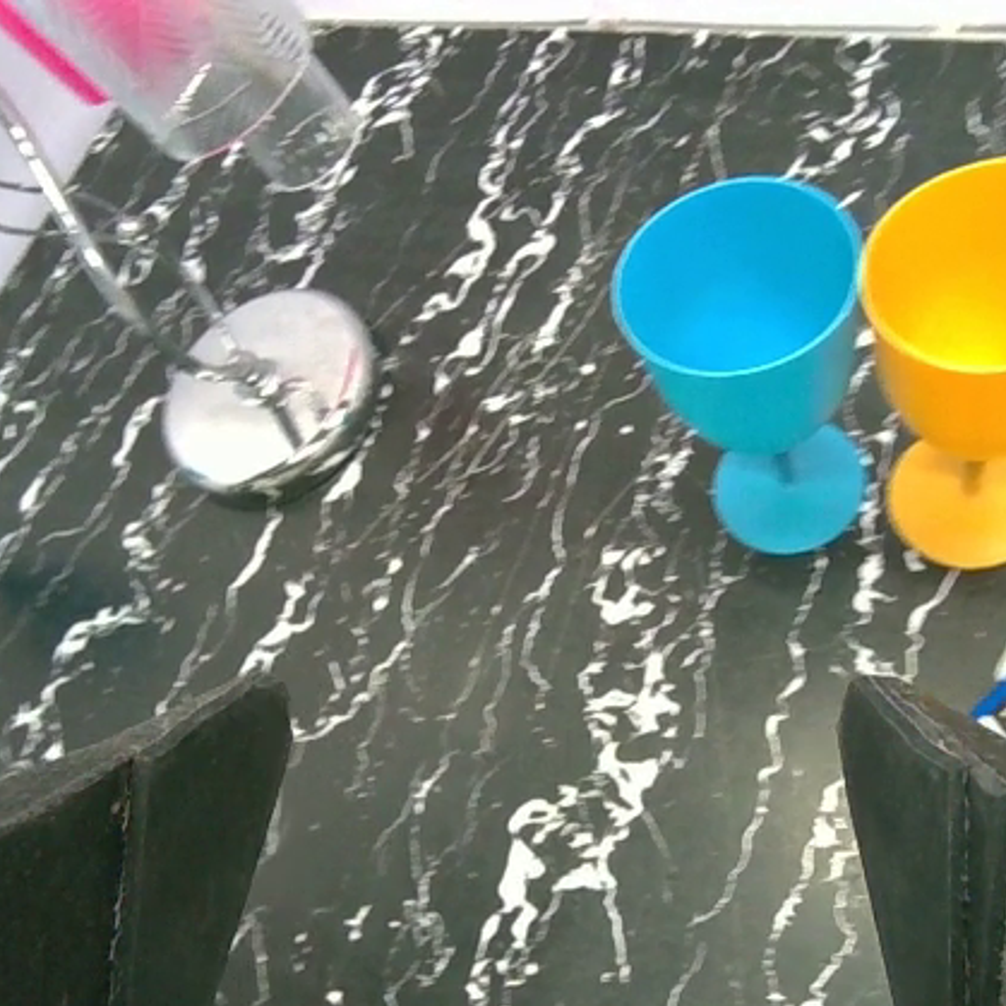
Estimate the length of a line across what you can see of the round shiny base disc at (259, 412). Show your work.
Actual size ~ 13.9 cm
Edges: (191, 481), (356, 317)
Size in the image = sqrt((356 - 191)**2 + (481 - 317)**2) = 233 px
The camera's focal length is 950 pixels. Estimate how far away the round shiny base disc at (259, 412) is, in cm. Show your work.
Depth = focal length * actual size / size in the image = 950 * 13.9 / 233 = 56.7 cm
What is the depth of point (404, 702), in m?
0.48
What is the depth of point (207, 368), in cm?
50.6
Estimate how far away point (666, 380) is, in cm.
33.1
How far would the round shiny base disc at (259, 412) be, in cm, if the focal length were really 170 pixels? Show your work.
Depth = focal length * actual size / size in the image = 170 * 13.9 / 233 = 10.1 cm
